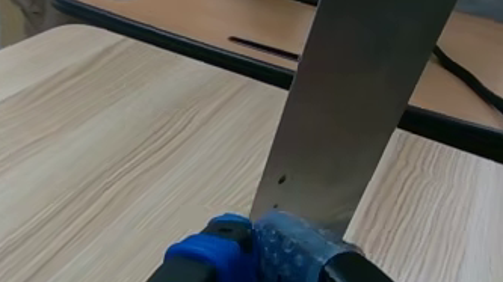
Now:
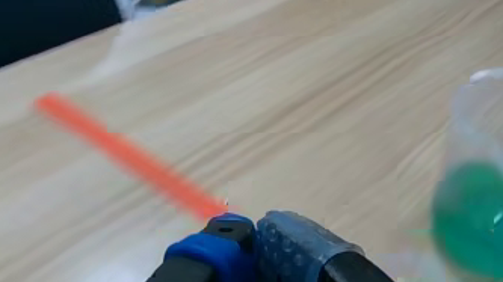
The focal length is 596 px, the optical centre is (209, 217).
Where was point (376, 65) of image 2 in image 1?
[85, 202]
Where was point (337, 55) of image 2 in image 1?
[37, 191]
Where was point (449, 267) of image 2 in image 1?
out of view
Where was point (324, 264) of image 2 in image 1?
on the gripper
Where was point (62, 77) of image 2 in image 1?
out of view
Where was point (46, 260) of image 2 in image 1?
out of view
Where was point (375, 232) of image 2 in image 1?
out of view
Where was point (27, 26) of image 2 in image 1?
out of view
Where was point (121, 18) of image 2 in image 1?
out of view
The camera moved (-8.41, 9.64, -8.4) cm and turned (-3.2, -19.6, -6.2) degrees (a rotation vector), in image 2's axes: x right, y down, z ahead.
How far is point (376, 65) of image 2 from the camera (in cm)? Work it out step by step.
In image 1: (85, 202)
Lens distortion: small
With the camera's turn undone = (85, 202) rotated by (3.2, 19.6, 6.2) degrees = (295, 167)
Shift in y = 167 − 65 = 102 px
Pixels from centre = 167 − 217 = -50 px
Depth = (focal length × move down − pixels from centre × move ahead) / shift = (596 × 9.64 − (-50) × (-8.4)) / 102 = (5745.44 − 420) / 102 = 5325.44 / 102 = 52.2 cm
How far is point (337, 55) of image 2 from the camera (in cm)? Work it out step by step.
In image 1: (37, 191)
Lens distortion: small
With the camera's turn undone = (37, 191) rotated by (3.2, 19.6, 6.2) degrees = (250, 152)
Shift in y = 152 − 55 = 97 px
Pixels from centre = 152 − 217 = -65 px
Depth = (focal length × move down − pixels from centre × move ahead) / shift = (596 × 9.64 − (-65) × (-8.4)) / 97 = (5745.44 − 546) / 97 = 5199.44 / 97 = 53.6 cm
